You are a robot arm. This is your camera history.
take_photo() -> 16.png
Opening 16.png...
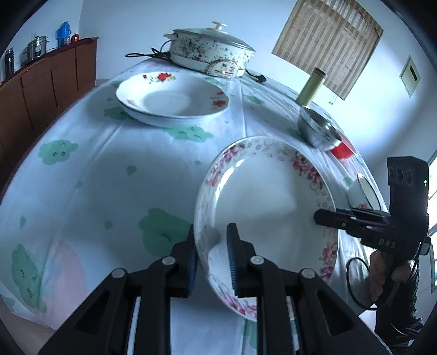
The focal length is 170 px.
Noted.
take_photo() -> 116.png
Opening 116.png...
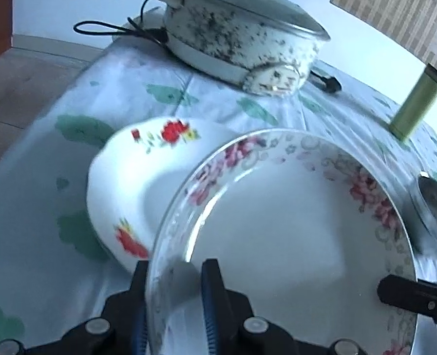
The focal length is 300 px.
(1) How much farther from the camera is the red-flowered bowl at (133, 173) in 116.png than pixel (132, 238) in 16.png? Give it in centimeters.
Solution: 11 cm.
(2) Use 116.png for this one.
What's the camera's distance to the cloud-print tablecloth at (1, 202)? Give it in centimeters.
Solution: 19 cm.
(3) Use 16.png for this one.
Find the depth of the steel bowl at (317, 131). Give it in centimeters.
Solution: 29 cm.
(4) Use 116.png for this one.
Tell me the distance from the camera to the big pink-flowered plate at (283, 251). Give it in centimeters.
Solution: 16 cm.
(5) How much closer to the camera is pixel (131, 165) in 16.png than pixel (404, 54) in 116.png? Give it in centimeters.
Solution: 148 cm.
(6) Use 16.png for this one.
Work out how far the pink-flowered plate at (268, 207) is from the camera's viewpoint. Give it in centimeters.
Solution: 16 cm.
